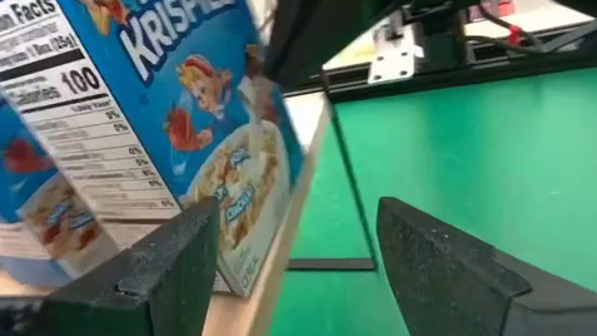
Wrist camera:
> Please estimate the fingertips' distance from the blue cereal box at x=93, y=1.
Around 2.8 in, I'd say.
